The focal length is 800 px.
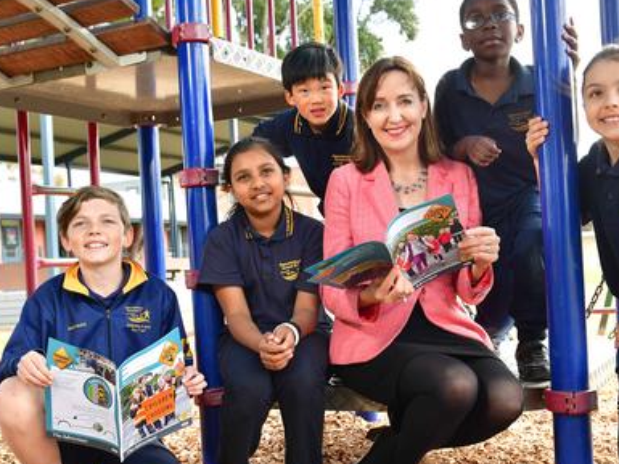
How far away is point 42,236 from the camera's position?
25.1 meters

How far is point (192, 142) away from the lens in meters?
2.82

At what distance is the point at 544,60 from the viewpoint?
2.14 m

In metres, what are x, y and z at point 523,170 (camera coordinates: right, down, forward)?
(0.74, -0.21, 2.75)

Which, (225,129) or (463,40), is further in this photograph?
(225,129)

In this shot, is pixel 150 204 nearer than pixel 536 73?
No

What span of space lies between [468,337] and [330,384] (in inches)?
19.0

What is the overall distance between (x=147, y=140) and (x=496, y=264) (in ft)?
6.69

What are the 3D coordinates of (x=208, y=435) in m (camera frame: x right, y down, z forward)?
(-0.35, 0.71, 2.82)

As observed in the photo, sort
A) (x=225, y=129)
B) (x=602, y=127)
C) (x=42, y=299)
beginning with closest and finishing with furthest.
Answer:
(x=602, y=127)
(x=42, y=299)
(x=225, y=129)

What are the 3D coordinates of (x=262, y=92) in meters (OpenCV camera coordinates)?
(-0.22, -0.65, 3.74)

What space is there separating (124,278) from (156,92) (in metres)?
1.25

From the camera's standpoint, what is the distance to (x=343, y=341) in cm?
241

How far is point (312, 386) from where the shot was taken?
2.36 m

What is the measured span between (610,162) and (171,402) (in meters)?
1.41

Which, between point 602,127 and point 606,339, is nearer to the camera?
point 602,127

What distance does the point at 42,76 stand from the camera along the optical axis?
10.5ft

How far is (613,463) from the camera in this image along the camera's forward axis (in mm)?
3135

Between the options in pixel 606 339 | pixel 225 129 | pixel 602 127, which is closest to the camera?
pixel 602 127

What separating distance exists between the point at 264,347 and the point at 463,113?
3.57 ft

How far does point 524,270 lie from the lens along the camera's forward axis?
8.62 feet

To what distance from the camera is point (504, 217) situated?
2.73 metres

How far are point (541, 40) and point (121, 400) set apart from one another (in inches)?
59.5
